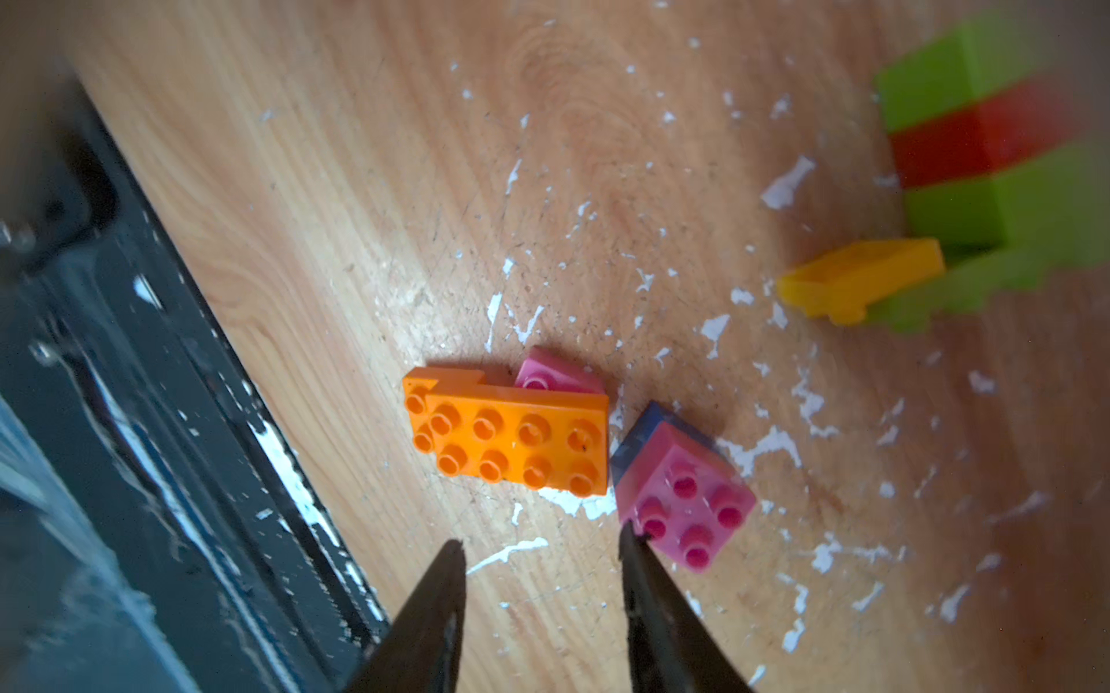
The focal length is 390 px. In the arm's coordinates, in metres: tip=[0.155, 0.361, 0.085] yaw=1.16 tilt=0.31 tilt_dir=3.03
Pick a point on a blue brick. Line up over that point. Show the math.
Blue brick: pixel (636, 437)
Going straight down, the gripper lands at: (556, 486)
Offset right in the image: about 0.029 m
Offset up in the image: about 0.007 m
Image right, in the arm's axes = (cos(yaw), sin(yaw)) = (cos(1.16), sin(1.16)) = (0.399, 0.917)
Image up, in the arm's axes = (-sin(yaw), cos(yaw)) = (-0.917, 0.399)
Move = offset right * image right + offset up * image up = 0.029 * (0.399, 0.917) + 0.007 * (-0.917, 0.399) = (0.005, 0.029) m
New position = tip + move = (0.155, 0.361) + (0.005, 0.029) = (0.160, 0.390) m
Distance to move = sqrt(0.005^2 + 0.029^2) = 0.029 m
Lined up already (within 0.02 m)? 0.029 >= 0.02, so no
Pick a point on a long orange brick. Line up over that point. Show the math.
Long orange brick: pixel (510, 442)
Going straight down, the gripper lands at: (556, 486)
Offset right in the image: about -0.016 m
Offset up in the image: about 0.013 m
Image right, in the arm's axes = (cos(yaw), sin(yaw)) = (cos(1.16), sin(1.16)) = (0.399, 0.917)
Image up, in the arm's axes = (-sin(yaw), cos(yaw)) = (-0.917, 0.399)
Move = offset right * image right + offset up * image up = -0.016 * (0.399, 0.917) + 0.013 * (-0.917, 0.399) = (-0.018, -0.009) m
New position = tip + move = (0.155, 0.361) + (-0.018, -0.009) = (0.137, 0.352) m
Distance to move = sqrt((-0.018)^2 + (-0.009)^2) = 0.02012 m
Lined up already (within 0.02 m)? 0.02012 >= 0.02, so no
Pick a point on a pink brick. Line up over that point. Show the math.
Pink brick: pixel (684, 491)
Going straight down, the gripper lands at: (556, 486)
Offset right in the image: about 0.039 m
Offset up in the image: about 0.004 m
Image right, in the arm's axes = (cos(yaw), sin(yaw)) = (cos(1.16), sin(1.16)) = (0.399, 0.917)
Image up, in the arm's axes = (-sin(yaw), cos(yaw)) = (-0.917, 0.399)
Move = offset right * image right + offset up * image up = 0.039 * (0.399, 0.917) + 0.004 * (-0.917, 0.399) = (0.012, 0.037) m
New position = tip + move = (0.155, 0.361) + (0.012, 0.037) = (0.167, 0.398) m
Distance to move = sqrt(0.012^2 + 0.037^2) = 0.039 m
Lined up already (within 0.02 m)? 0.039 >= 0.02, so no
